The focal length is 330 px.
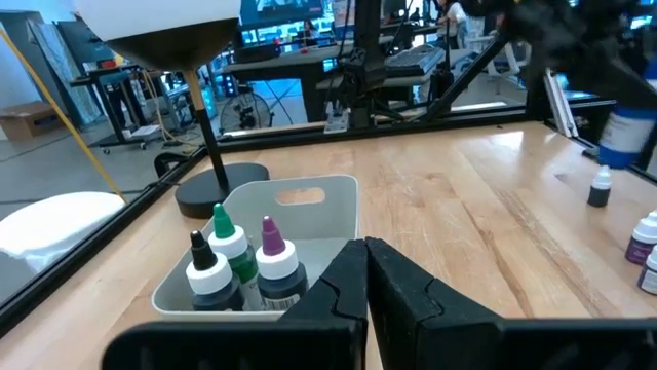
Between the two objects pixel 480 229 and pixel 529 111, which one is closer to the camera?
pixel 480 229

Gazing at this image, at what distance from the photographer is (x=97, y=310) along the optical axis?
0.34 m

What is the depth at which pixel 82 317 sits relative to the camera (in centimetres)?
33.7

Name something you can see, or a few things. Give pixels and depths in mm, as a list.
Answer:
- tray (308, 200): 417 mm

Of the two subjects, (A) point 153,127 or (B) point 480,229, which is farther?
(A) point 153,127

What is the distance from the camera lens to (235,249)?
0.25 metres

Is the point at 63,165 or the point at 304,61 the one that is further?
the point at 63,165

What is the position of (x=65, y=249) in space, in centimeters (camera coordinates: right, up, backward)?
(-81.8, -18.5, -101.3)

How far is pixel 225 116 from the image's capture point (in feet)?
11.57

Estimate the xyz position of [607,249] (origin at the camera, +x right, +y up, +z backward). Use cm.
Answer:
(27.1, -5.9, -32.3)

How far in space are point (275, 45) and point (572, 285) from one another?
121.5cm

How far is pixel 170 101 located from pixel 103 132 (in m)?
1.17

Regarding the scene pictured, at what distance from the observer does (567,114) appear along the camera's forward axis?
0.60 metres

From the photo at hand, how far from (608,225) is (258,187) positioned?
0.38 metres

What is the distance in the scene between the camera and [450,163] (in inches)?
21.64

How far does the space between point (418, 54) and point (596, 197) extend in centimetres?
86.4

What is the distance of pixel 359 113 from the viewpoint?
72.1 centimetres

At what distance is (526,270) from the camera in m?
0.31
